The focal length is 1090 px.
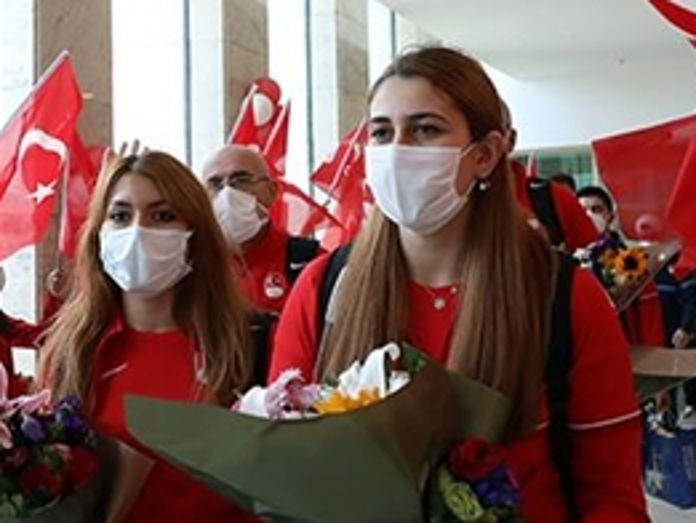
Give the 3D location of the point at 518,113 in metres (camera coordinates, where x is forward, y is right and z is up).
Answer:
(15.63, 2.36, 2.04)

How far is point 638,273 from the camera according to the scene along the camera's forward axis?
4060mm

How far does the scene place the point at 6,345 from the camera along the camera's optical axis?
12.3 feet

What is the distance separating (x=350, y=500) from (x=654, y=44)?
1346cm

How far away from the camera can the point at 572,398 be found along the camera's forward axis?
154 cm

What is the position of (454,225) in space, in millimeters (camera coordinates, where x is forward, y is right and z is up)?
(1680, 159, 52)

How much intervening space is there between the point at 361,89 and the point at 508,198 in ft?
32.2

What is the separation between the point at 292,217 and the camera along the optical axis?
699 cm

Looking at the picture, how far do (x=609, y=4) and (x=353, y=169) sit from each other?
6607mm

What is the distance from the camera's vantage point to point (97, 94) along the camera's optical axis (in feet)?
20.7

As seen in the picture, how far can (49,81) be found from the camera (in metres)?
3.77

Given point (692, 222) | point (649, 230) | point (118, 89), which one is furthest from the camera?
point (118, 89)

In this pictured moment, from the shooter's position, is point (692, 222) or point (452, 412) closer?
point (452, 412)

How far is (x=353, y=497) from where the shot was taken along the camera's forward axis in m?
1.23

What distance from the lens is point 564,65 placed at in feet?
48.6

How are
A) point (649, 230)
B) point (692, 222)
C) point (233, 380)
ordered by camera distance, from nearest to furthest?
point (692, 222), point (233, 380), point (649, 230)

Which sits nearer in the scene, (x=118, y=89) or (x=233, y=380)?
(x=233, y=380)

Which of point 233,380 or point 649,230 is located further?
point 649,230

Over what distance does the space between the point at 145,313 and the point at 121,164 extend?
0.30 metres

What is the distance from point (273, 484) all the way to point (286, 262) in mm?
2851

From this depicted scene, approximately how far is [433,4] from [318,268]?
9.70 m

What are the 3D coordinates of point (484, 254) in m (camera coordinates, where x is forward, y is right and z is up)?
(1.60, 0.19, 0.01)

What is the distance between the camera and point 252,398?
4.36 feet
